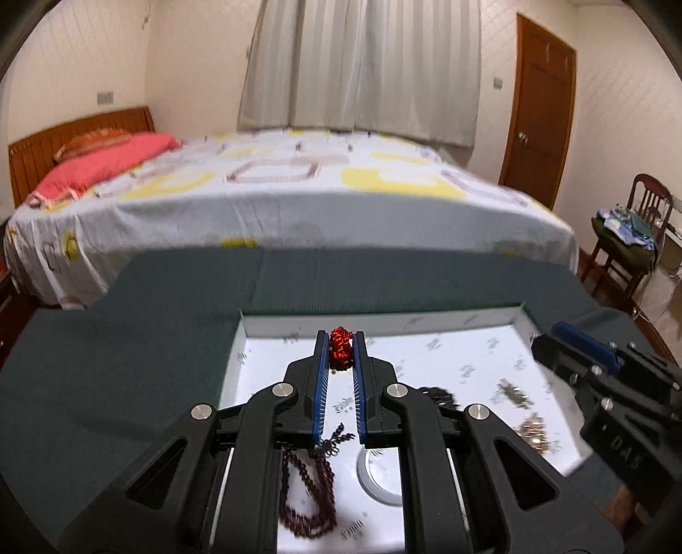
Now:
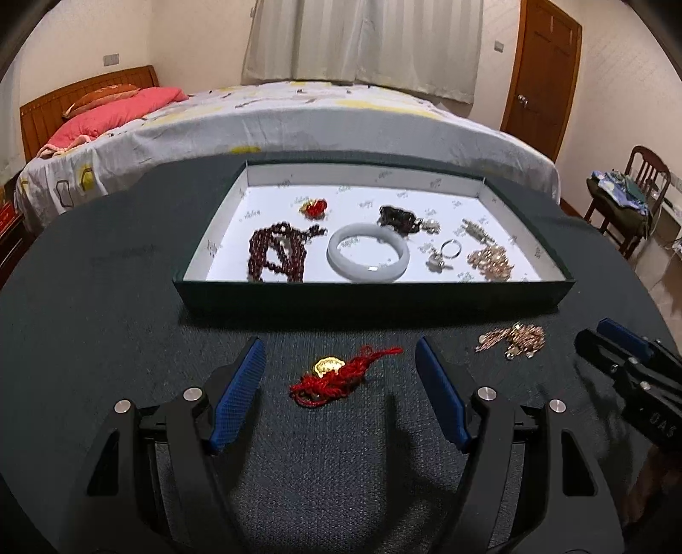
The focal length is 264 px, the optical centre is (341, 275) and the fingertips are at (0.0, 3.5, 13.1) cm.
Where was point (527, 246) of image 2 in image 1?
[562, 395]
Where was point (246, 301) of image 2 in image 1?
out of view
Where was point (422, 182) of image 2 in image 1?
[455, 322]
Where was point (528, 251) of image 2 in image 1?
[563, 402]
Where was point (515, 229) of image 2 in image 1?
[553, 375]
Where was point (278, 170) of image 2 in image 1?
[284, 323]
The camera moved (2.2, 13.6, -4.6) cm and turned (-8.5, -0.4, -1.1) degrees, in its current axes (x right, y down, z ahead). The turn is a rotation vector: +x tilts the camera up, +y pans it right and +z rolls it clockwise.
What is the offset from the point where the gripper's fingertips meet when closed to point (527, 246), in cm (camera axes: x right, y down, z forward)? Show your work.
Match in image 1: (562, 395)
Lens distortion: too large to triangulate
Depth ≈ 24.1 cm
Right of the camera ≈ 20.9 cm
Down from the camera ≈ -3.2 cm
Offset = (right, down, depth) - fingertips = (20.9, -3.2, 24.1) - (0.0, 3.5, 13.1) = (20.9, -6.7, 11.0) cm
Between the fingers? no
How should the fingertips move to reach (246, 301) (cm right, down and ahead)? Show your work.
Match in image 1: out of view, so can't triangulate
Depth ≈ 15.3 cm
Right of the camera ≈ -5.8 cm
Down from the camera ≈ 1.6 cm
Offset = (right, down, depth) - fingertips = (-5.8, 1.6, 15.3) - (0.0, 3.5, 13.1) = (-5.8, -1.9, 2.2) cm
Between the fingers? no
